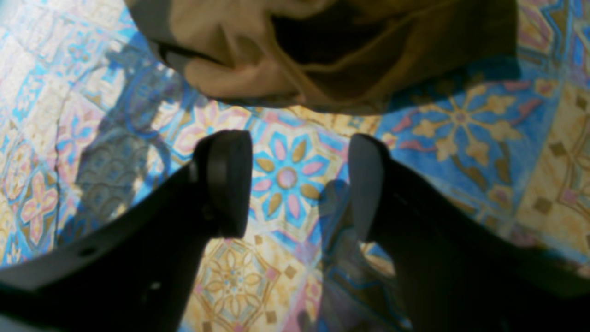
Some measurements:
[request] Which lies at a shorter distance from the camera: the spot at pixel (121, 131) or the spot at pixel (407, 146)?
(1) the spot at pixel (121, 131)
(2) the spot at pixel (407, 146)
[reply] 2
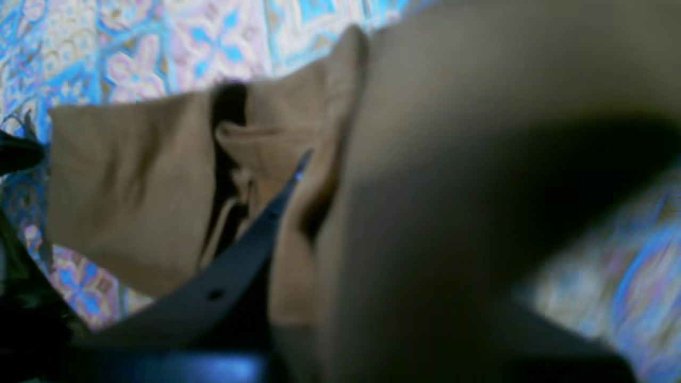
[request] Which lies at a shorter distance from the camera: the spot at pixel (227, 44) or the spot at pixel (66, 285)?
(1) the spot at pixel (227, 44)
(2) the spot at pixel (66, 285)
[reply] 1
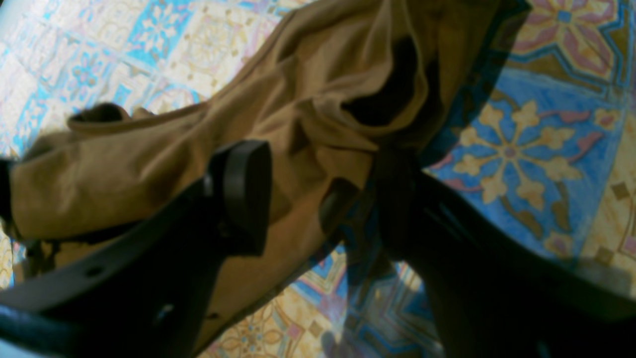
[request] Which lies at a shorter distance from the camera: the patterned table near (521, 148) or the spot at pixel (448, 289)?
(1) the patterned table near (521, 148)
(2) the spot at pixel (448, 289)
[reply] 2
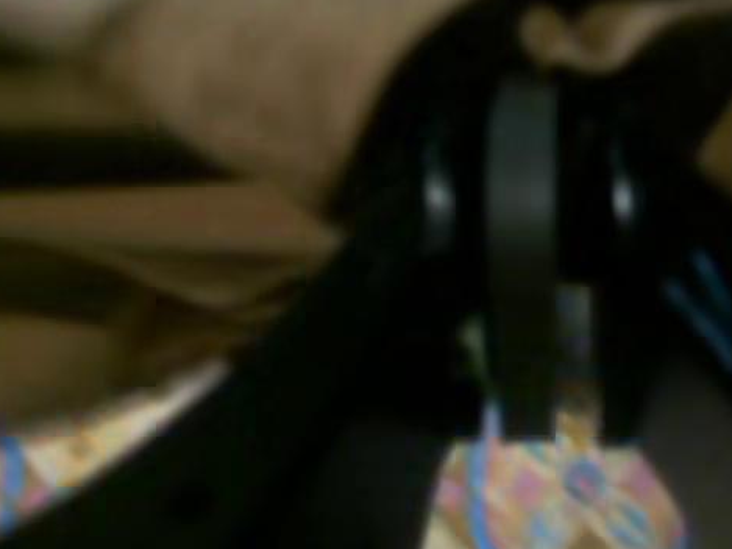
[request] Which lies at a shorter distance from the camera: the spot at pixel (158, 523) or the spot at pixel (81, 440)?
(1) the spot at pixel (81, 440)
(2) the spot at pixel (158, 523)
[reply] 2
